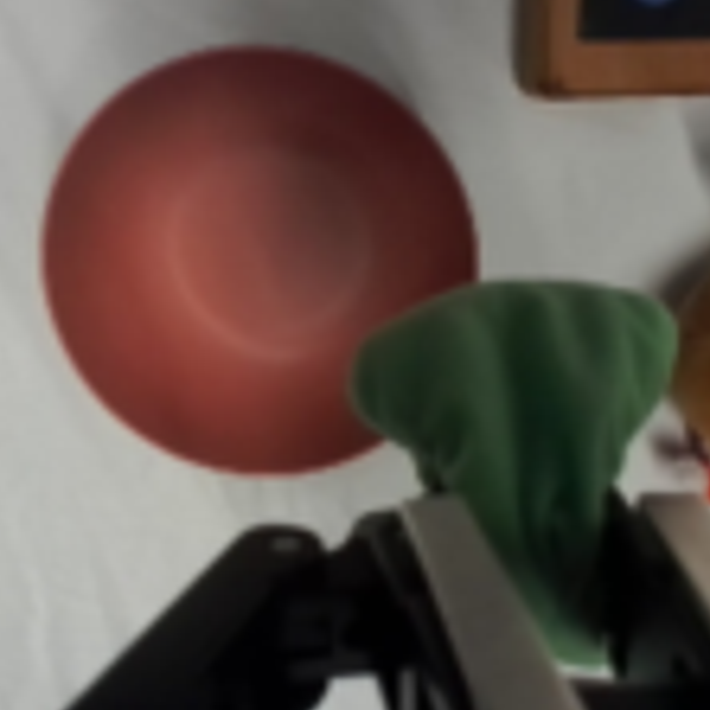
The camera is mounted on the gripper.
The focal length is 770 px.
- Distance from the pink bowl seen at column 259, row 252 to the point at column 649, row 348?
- 24.7 cm
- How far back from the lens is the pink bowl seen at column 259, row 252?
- 36.0 cm
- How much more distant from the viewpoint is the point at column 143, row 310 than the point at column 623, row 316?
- 21.4 cm
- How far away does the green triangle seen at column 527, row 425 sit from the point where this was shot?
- 12.9 cm
